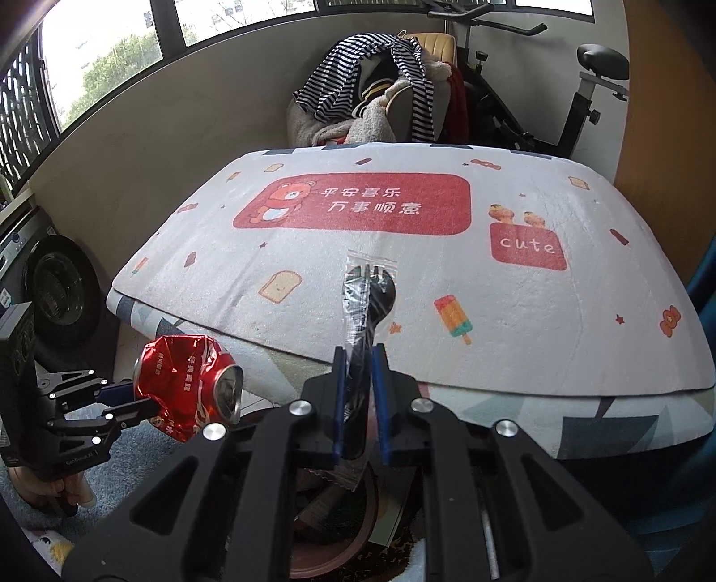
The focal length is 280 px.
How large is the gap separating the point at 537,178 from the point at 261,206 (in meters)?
0.491

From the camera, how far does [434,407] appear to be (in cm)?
7.5

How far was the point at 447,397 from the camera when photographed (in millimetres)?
186

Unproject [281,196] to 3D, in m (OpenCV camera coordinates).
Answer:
(-0.137, -0.161, 0.460)

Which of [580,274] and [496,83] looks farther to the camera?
[496,83]

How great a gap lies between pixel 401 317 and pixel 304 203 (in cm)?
27.3

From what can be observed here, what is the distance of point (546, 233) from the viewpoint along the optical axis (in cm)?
28.1

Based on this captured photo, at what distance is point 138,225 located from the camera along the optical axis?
96.8 centimetres

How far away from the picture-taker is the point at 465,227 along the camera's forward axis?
1.025 feet

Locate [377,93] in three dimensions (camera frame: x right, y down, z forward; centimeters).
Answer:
(6.0, -59.0, 68.8)

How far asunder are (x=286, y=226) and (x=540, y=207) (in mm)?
371

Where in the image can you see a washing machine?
[54, 287]

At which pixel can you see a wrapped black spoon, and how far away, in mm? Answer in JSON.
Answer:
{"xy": [367, 305], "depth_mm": 133}

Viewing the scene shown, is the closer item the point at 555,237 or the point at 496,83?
the point at 555,237

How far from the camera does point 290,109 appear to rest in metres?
0.918

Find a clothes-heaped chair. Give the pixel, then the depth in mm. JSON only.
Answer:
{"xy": [381, 103], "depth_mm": 646}

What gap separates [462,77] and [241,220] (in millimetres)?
869

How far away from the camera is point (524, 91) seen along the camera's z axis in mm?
843

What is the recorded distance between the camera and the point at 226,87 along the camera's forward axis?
82.3 centimetres

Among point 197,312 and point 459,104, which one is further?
point 459,104

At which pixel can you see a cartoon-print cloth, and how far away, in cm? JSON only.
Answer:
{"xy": [351, 204], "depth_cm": 39.3}

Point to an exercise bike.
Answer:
(586, 85)

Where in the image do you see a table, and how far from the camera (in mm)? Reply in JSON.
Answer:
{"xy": [560, 314], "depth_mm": 206}
